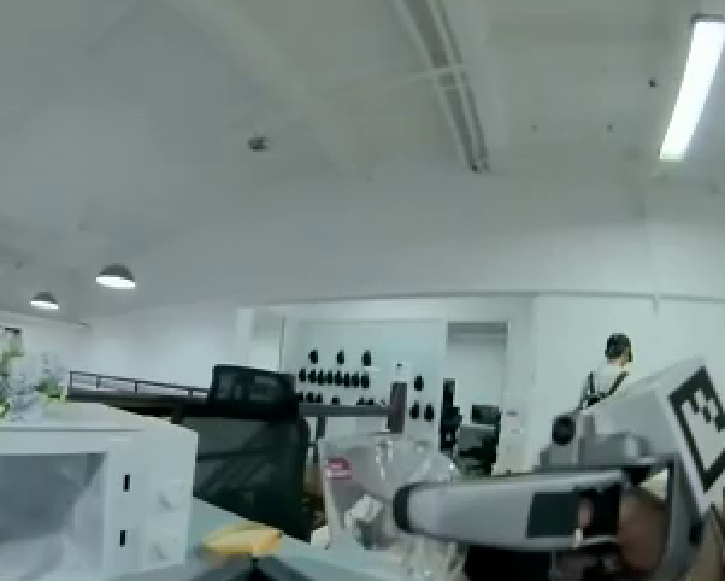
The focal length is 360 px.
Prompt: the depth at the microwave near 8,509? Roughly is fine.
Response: 0.3 m.

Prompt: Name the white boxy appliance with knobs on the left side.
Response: A microwave.

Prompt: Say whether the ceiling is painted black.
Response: No, the ceiling is white.

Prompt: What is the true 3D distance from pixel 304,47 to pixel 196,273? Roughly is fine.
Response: 3.2 m.

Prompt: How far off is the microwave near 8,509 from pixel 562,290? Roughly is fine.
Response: 3.9 m.

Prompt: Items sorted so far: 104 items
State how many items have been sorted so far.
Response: So far, 104 items have been sorted.

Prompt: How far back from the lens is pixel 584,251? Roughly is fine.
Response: 3.4 m.

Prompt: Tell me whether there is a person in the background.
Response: Yes, a person is standing in the background on the right.

